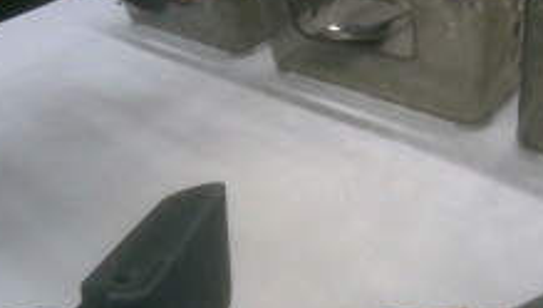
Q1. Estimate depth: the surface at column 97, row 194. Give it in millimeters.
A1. 291 mm

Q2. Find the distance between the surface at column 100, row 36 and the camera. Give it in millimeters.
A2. 466 mm

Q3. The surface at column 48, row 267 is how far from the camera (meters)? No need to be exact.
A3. 0.26 m

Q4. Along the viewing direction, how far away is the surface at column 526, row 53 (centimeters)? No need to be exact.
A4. 21 cm

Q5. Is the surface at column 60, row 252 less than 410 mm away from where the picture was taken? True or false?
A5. true

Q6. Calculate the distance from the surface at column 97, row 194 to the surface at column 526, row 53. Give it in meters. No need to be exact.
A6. 0.22 m

